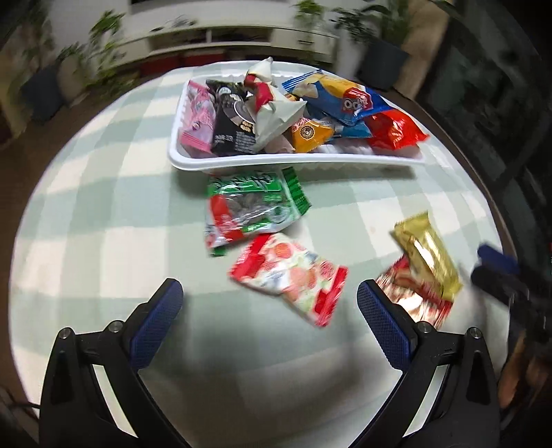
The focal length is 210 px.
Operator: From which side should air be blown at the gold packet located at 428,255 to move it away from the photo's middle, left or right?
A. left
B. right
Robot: A.
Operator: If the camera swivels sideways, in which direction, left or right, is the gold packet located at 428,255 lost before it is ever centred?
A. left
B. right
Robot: A.
